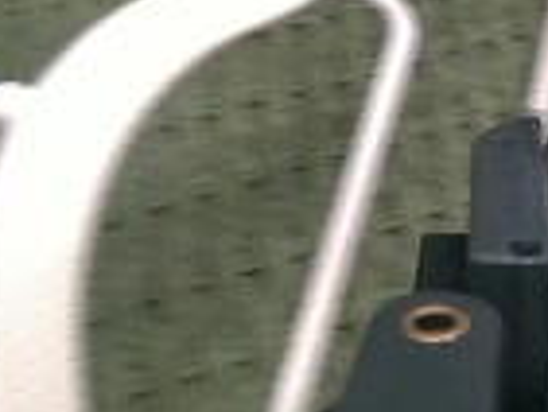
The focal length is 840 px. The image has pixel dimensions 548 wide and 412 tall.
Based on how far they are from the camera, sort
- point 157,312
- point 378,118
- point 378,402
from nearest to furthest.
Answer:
1. point 378,402
2. point 157,312
3. point 378,118

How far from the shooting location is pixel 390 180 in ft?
0.788

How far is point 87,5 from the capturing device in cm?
28.0

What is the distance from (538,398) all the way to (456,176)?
0.168m

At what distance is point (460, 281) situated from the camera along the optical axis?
0.085 meters

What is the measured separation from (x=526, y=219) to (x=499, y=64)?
0.187 m

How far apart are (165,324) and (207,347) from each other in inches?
0.50

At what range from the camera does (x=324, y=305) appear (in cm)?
22.4

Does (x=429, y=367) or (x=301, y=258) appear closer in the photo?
(x=429, y=367)

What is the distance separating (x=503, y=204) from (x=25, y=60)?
0.215 meters

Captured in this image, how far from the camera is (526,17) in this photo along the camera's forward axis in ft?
0.866

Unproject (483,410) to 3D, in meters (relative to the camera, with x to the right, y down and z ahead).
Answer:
(0.015, 0.015, 0.060)

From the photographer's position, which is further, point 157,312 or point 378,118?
point 378,118

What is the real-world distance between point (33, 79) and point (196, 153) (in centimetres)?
5.6

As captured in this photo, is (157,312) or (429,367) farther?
(157,312)

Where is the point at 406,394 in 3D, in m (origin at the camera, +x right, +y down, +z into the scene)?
(0.010, 0.014, 0.063)

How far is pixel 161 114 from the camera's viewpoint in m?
0.259

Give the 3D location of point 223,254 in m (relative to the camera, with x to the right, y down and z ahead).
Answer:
(-0.012, 0.013, 0.235)

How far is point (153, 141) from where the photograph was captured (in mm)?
254

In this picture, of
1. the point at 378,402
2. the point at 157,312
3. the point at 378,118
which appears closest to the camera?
the point at 378,402

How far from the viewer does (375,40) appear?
10.38 inches

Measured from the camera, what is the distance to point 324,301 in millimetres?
225

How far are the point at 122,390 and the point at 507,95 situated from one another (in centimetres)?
13.4
